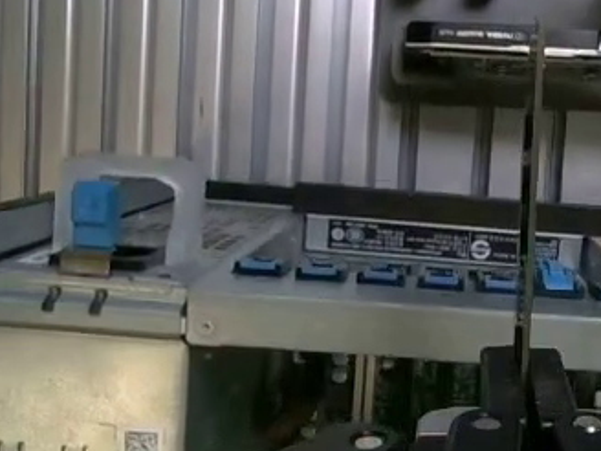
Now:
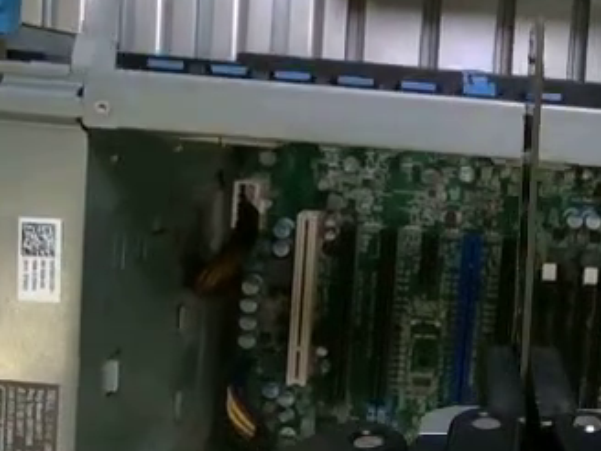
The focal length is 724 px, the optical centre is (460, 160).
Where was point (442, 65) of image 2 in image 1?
[493, 183]
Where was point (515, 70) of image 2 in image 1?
[565, 187]
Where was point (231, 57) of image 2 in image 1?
[286, 183]
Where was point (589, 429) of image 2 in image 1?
on the gripper
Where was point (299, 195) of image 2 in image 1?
hidden
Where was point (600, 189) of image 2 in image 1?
out of view
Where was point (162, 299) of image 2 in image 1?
out of view
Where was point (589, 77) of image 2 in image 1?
out of view
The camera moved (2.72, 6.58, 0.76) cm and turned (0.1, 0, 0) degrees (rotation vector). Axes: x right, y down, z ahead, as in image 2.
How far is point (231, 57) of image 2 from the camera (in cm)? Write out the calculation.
Same point in image 1: (286, 183)
Lens distortion: small
Corrected for the turn = (286, 183) rotated by (-0.1, 0, 0) degrees = (286, 184)
Parallax in y = 184 - 57 = 127 px
Pixels from centre = 184 - 160 = 24 px
Depth = (focal length * move down - pixels from centre * move ahead) / parallax = (724 * 6.58 - 24 * 0.76) / 127 = (4763.92 - 18.24) / 127 = 4745.68 / 127 = 37.4 cm
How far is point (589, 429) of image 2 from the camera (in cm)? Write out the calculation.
Same point in image 1: it moves with the camera, so can't triangulate
Depth by eye ~ 10.7 cm
